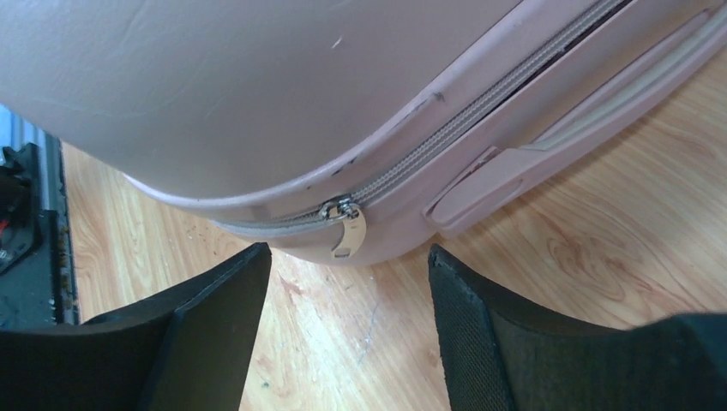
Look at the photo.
1. A horizontal line sweeps up the photo from the bottom edge. Which of the part-open zipper at (341,210) or the luggage at (337,124) does it touch first?
The part-open zipper
2. After applying np.flipud to the image, which would appear lower, the luggage at (337,124) or the part-open zipper at (341,210)?
The luggage
